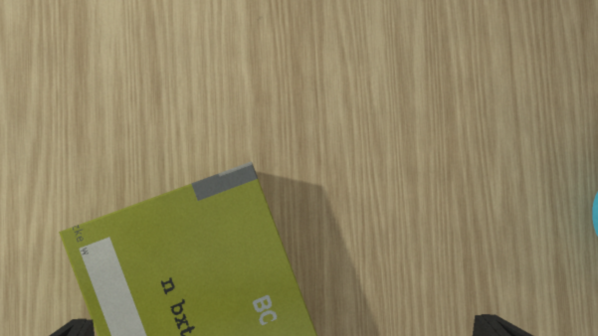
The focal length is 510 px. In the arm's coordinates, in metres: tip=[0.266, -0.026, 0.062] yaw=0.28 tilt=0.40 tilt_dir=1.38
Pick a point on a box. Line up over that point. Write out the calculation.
Box: at (190, 292)
Where the gripper would land: (238, 295)
Error right in the image ~ -0.019 m
Error up in the image ~ 0.001 m
Image right, in the arm's axes = (cos(yaw), sin(yaw)) = (cos(0.28), sin(0.28)) = (0.961, 0.276)
Image up, in the arm's axes = (-sin(yaw), cos(yaw)) = (-0.276, 0.961)
Move = error right * image right + error up * image up = -0.019 * (0.961, 0.276) + 0.001 * (-0.276, 0.961) = (-0.019, -0.004) m
New position = tip + move = (0.266, -0.026) + (-0.019, -0.004) = (0.247, -0.030) m
Distance to move = sqrt((-0.019)**2 + (-0.004)**2) = 0.019 m
Lined up before moving (within 0.02 m)? 0.019 < 0.02, so yes
